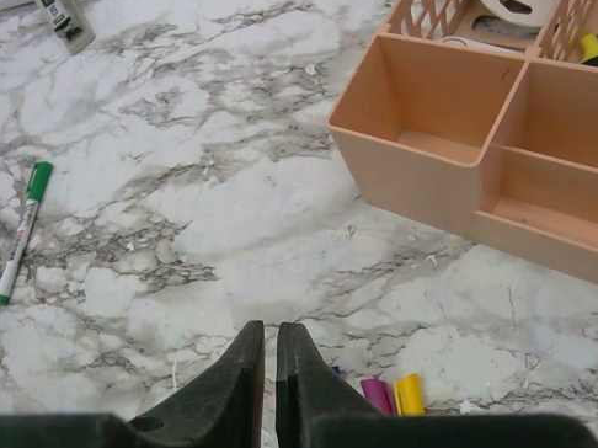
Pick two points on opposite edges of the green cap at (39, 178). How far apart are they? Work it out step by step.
Actual size ≈ 3.8 cm
Opposite edges: (32, 199), (45, 162)
Size in the image = sqrt((45 - 32)^2 + (199 - 162)^2) = 39 px
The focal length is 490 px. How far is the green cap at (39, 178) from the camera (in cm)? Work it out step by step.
Depth = focal length * actual size / size in the image = 490 * 3.8 / 39 = 47.7 cm
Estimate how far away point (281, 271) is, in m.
0.34
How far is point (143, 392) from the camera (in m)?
0.34
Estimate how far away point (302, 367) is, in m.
0.10
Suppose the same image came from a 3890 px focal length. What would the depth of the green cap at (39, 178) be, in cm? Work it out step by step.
Depth = focal length * actual size / size in the image = 3890 * 3.8 / 39 = 379.0 cm
